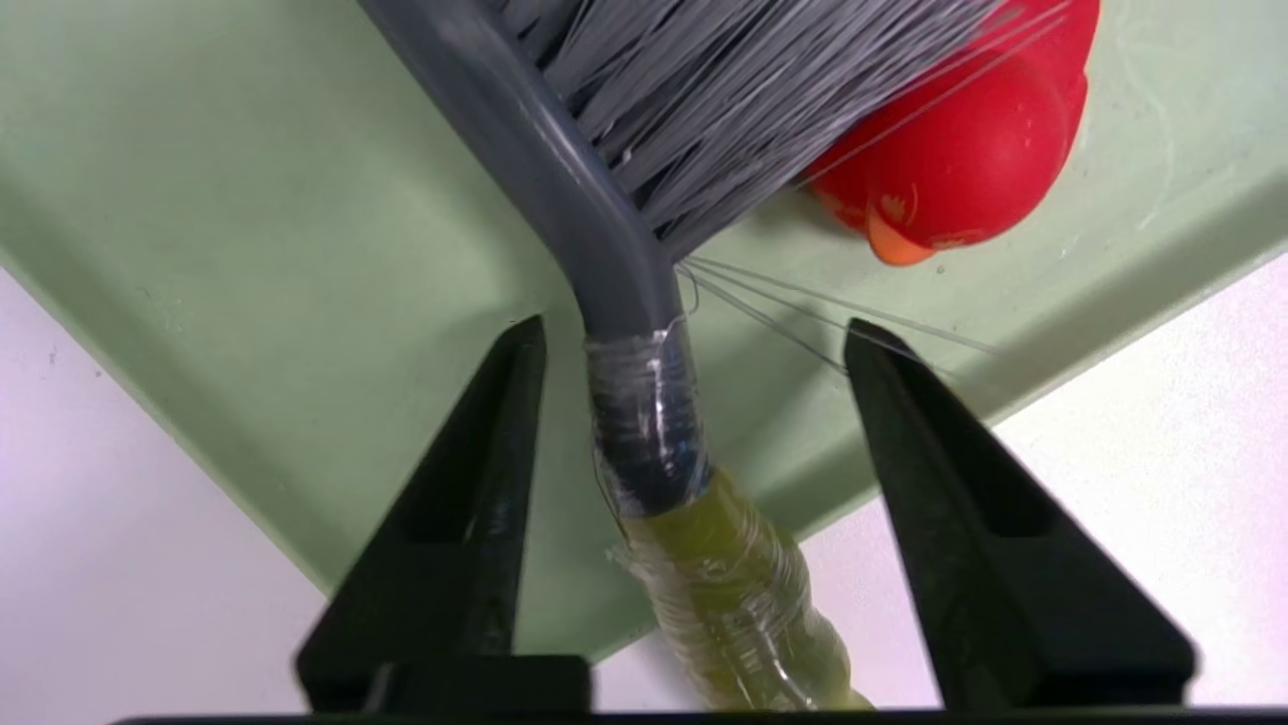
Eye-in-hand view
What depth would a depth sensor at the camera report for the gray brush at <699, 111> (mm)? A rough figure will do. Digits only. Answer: 95
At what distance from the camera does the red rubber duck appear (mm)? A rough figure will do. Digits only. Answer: 93
